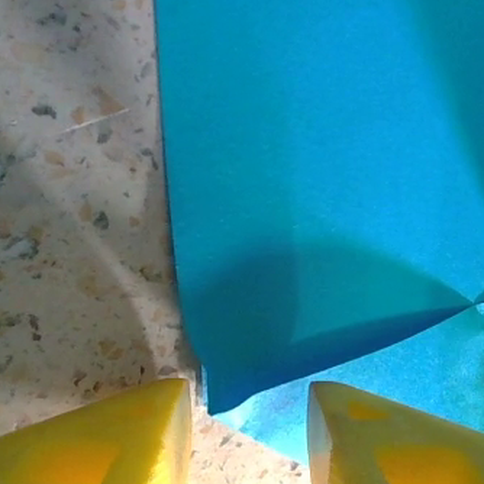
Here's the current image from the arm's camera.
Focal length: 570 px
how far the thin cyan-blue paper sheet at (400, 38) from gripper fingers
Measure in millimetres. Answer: Approximately 66 mm
